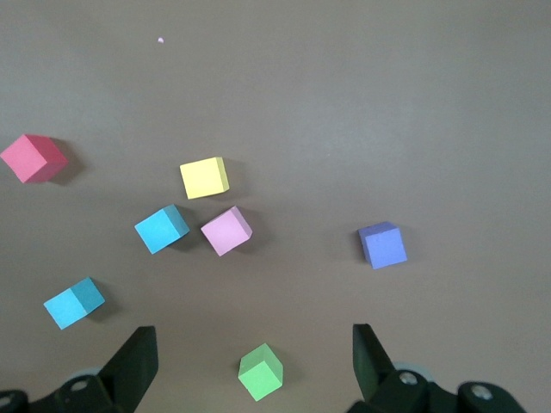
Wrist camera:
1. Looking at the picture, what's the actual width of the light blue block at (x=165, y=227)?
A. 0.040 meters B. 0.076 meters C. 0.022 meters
B. 0.076 meters
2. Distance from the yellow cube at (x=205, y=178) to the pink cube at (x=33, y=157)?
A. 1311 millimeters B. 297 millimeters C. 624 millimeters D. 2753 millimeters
B. 297 millimeters
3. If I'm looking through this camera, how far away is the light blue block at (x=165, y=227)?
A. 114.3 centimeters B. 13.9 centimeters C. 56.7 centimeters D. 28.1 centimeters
C. 56.7 centimeters
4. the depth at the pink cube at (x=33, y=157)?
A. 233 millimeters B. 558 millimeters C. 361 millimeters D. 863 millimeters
B. 558 millimeters
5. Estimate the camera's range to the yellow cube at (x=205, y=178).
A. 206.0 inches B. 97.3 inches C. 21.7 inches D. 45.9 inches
C. 21.7 inches
